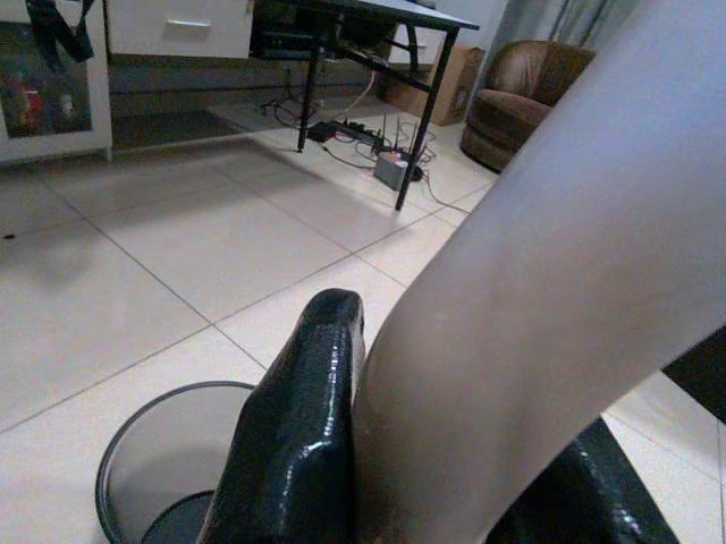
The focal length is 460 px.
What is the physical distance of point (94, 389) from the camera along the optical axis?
77.8 centimetres

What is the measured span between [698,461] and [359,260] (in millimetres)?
859

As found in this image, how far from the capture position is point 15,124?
114.4cm

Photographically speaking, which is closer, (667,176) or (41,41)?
(667,176)

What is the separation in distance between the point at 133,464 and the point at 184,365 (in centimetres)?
33.7

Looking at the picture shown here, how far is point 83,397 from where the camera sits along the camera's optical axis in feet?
2.500

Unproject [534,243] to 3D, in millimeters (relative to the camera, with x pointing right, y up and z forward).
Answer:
(23, 3, 62)

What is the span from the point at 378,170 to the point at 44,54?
119.9 cm

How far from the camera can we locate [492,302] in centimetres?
6.5

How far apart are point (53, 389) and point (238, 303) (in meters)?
0.368

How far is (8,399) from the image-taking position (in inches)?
28.95

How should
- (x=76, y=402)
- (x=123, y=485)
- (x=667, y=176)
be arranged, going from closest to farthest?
1. (x=667, y=176)
2. (x=123, y=485)
3. (x=76, y=402)

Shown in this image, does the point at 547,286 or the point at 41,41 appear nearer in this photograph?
the point at 547,286

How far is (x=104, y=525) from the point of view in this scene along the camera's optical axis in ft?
1.424

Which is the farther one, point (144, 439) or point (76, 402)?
point (76, 402)

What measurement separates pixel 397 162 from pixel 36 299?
1143 millimetres

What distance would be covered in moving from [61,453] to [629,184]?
2.791 feet

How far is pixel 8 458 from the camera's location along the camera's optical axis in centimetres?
66.9

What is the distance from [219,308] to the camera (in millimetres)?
978

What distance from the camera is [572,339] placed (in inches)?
2.37

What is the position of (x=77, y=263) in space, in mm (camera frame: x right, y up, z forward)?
(-627, 12, 994)

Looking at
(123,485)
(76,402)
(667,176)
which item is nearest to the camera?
(667,176)

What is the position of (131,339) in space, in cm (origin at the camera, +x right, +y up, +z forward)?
(-44.6, -13.5, 87.0)
